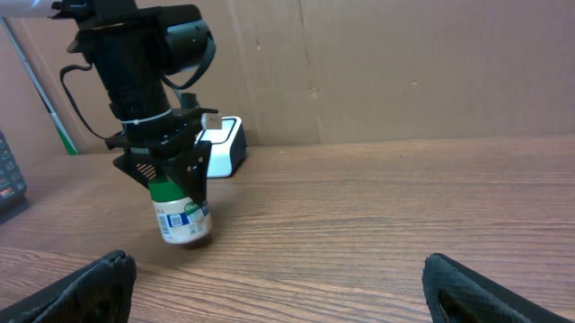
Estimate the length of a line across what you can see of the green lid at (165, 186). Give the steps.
Real span ≈ 3.2 cm
Edges: (162, 176), (170, 201)
Apparent span = sqrt((170 - 162)^2 + (201 - 176)^2) = 26 px
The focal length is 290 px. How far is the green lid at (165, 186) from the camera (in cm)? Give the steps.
Distance = focal length * real span / apparent span = 290 * 3.2 / 26 = 35.7 cm
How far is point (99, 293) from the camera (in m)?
0.078
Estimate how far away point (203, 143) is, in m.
0.350
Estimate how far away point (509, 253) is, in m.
0.300
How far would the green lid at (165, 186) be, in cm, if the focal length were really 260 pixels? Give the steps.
Distance = focal length * real span / apparent span = 260 * 3.2 / 26 = 32.0 cm
